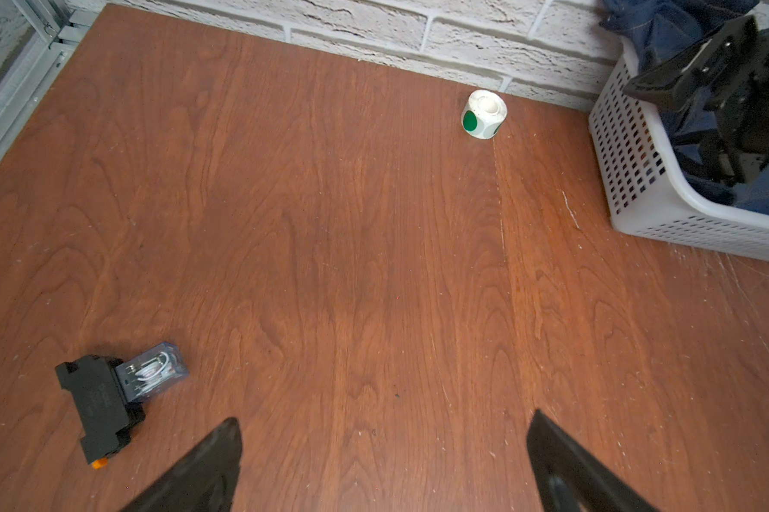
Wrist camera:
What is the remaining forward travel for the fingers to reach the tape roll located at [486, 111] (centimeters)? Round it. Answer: 36 cm.
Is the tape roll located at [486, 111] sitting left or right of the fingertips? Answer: Right.
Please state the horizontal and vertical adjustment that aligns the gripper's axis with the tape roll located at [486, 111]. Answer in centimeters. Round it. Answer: Right 14 cm; up 8 cm.
